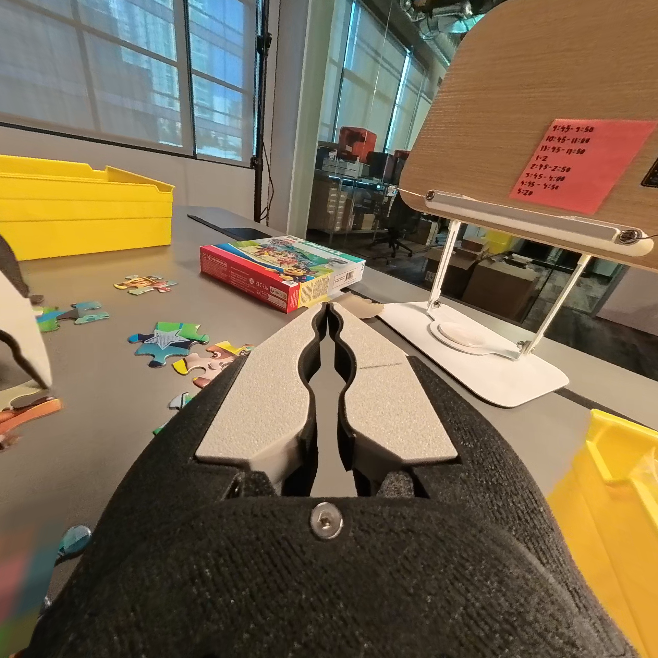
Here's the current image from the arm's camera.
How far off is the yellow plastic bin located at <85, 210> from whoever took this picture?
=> About 39 cm
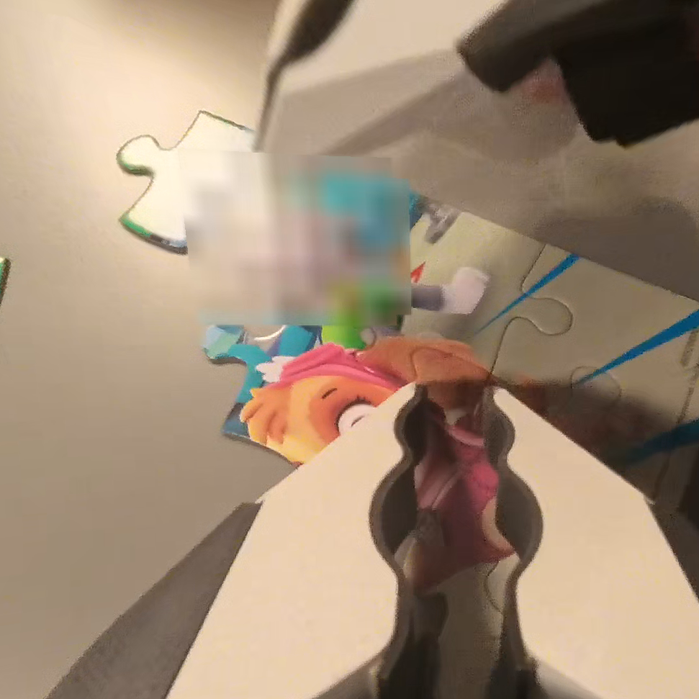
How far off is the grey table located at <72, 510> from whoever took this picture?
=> About 16 cm
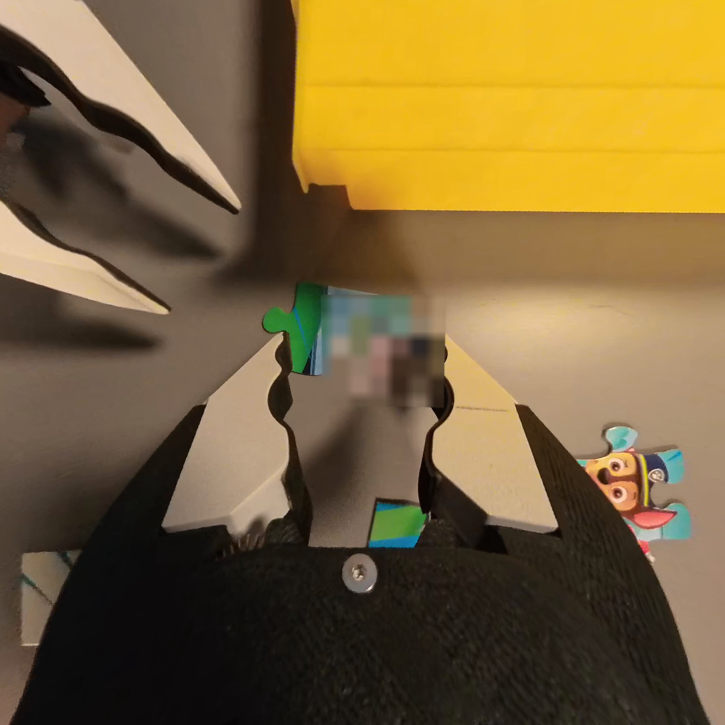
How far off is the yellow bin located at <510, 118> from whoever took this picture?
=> About 9 cm
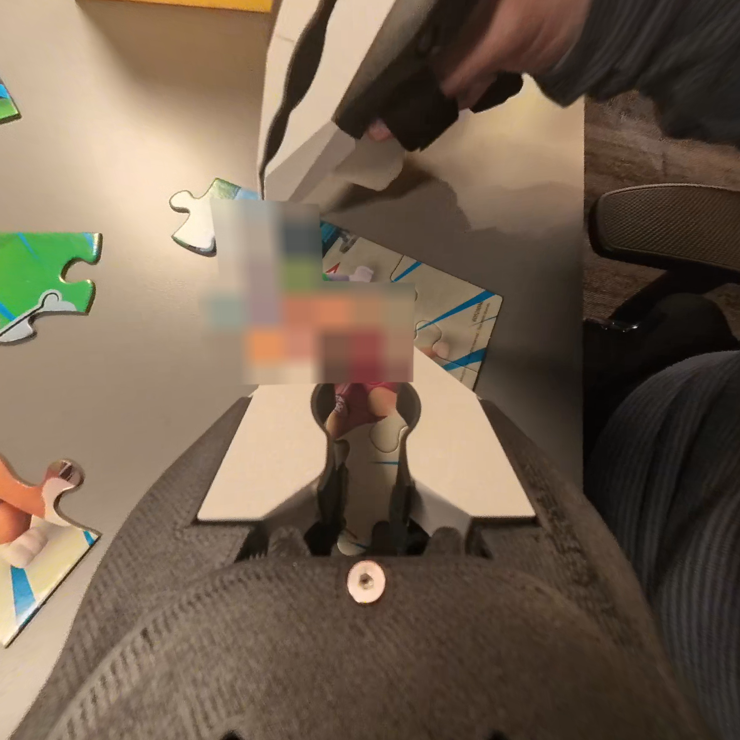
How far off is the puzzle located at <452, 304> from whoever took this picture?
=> About 17 cm
